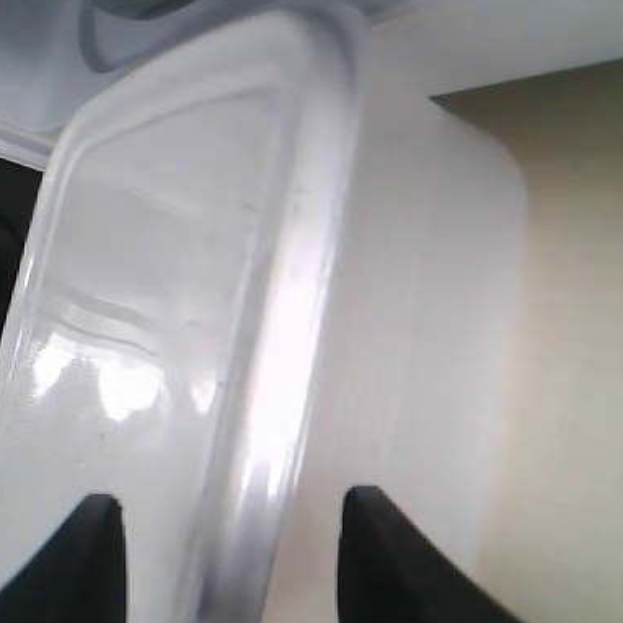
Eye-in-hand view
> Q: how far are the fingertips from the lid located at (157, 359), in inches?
2.1 inches.
